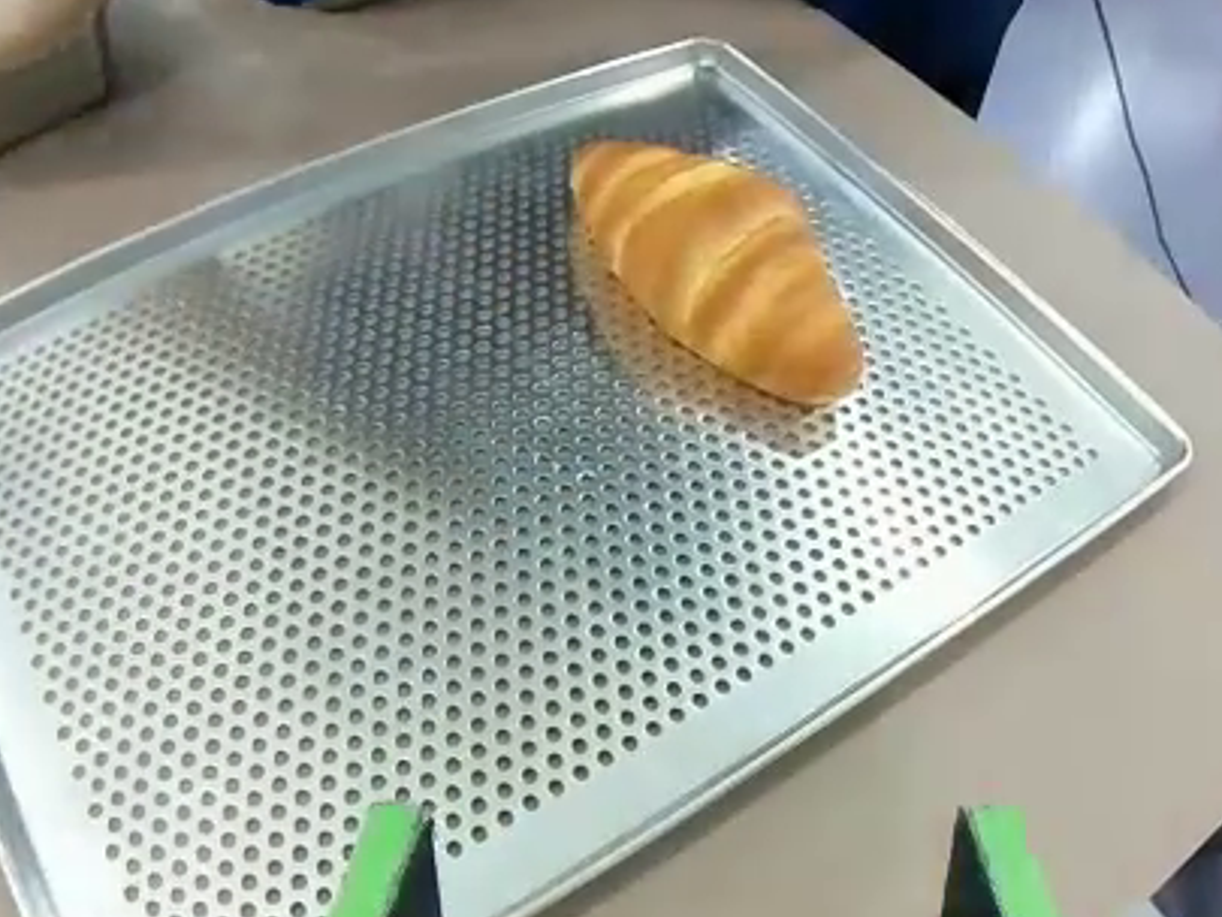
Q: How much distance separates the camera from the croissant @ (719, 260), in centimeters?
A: Approximately 35.8 cm.
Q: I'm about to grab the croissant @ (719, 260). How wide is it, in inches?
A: The croissant @ (719, 260): about 2.7 in.
